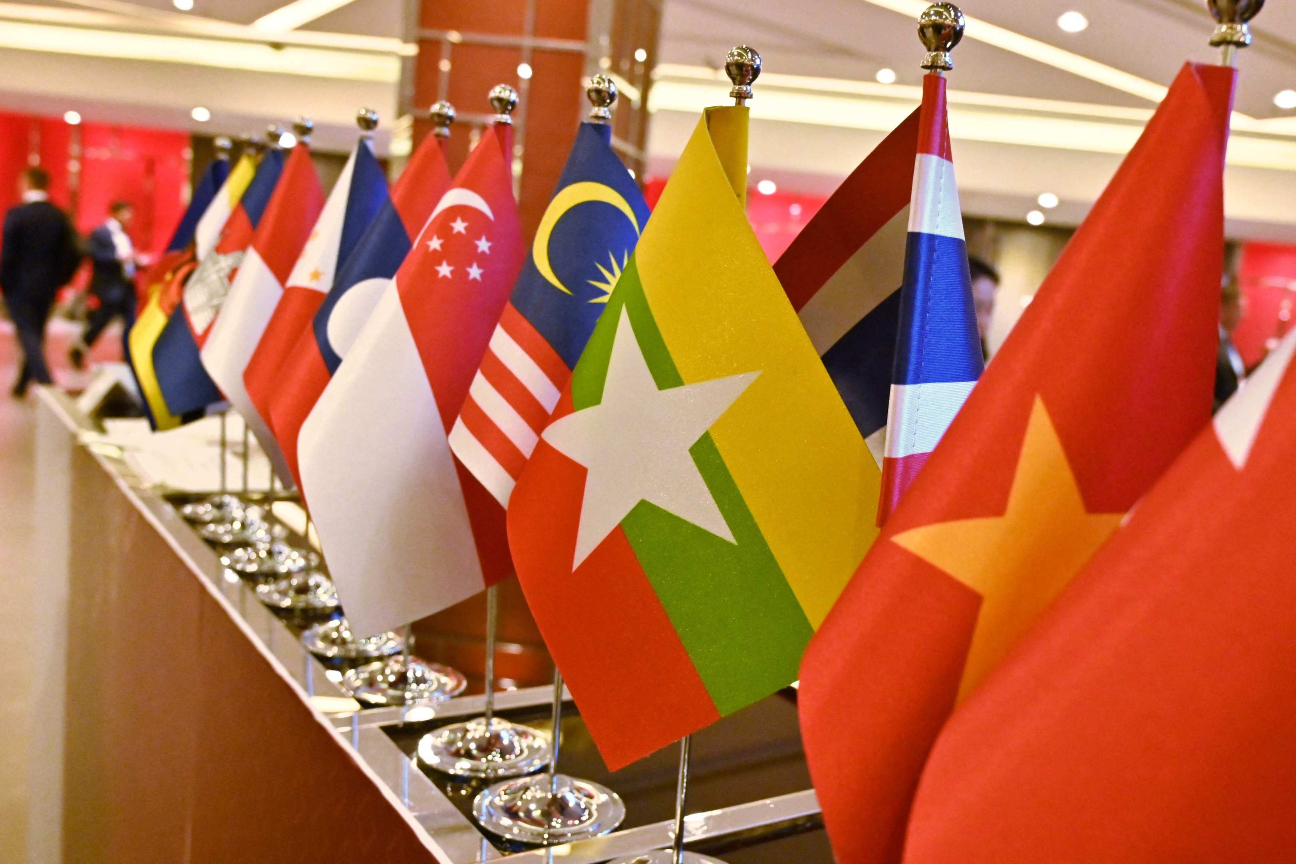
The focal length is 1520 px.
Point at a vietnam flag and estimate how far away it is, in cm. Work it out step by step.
Location: (1022, 483)
Endpoints: (832, 843), (1232, 77)
Size in the image = sqrt((1232 - 832)**2 + (843 - 77)**2) = 864 px
Real size ~ 20.0 cm
Distance from the camera = focal length * real size / size in the image = 1520 * 20.0 / 864 = 35.2 cm
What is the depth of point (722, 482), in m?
0.448
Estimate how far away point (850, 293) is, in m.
0.486
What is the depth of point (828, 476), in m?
0.438
